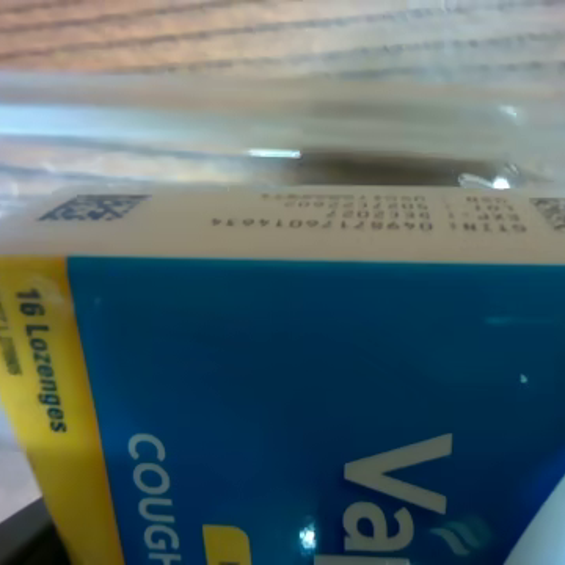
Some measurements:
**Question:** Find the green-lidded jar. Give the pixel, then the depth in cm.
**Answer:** I can't spot any green-lidded jar.

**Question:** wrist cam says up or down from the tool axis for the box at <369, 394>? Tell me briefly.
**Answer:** Up, in its own frame.

